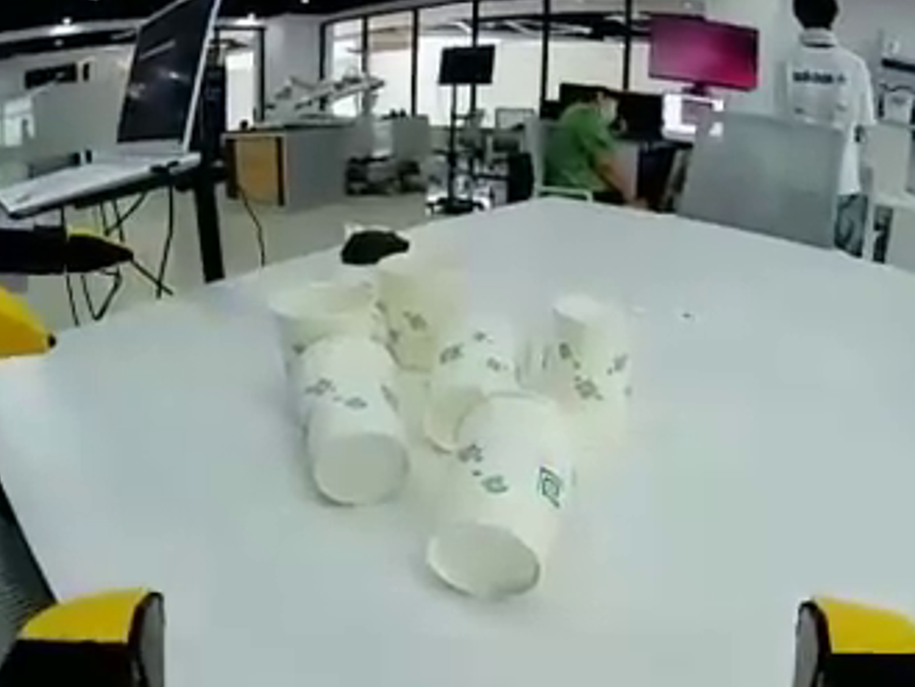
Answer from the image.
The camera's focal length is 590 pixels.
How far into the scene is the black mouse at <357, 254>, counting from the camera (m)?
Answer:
0.782 m
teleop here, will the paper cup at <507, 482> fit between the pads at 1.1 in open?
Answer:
no
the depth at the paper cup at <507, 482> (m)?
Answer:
0.252 m
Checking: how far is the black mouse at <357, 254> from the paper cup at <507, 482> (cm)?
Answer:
58.1 cm
